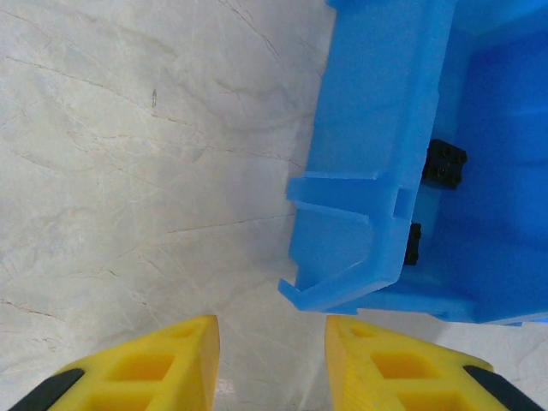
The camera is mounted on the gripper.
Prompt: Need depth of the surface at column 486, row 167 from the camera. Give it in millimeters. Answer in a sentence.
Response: The z-distance from the camera to the surface at column 486, row 167 is 246 millimeters.

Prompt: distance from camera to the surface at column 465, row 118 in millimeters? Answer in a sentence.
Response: The surface at column 465, row 118 appears at a camera distance of 270 millimeters.

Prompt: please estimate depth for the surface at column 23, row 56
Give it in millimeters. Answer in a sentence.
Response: Looking through the camera, the surface at column 23, row 56 is about 176 millimeters away.

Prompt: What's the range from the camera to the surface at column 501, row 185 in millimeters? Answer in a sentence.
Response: Seen from the camera, the surface at column 501, row 185 lies at a depth of 233 millimeters.

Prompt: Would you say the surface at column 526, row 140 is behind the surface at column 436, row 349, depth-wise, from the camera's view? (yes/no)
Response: yes

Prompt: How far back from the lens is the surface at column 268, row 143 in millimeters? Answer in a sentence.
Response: The camera depth at the surface at column 268, row 143 is 228 millimeters.

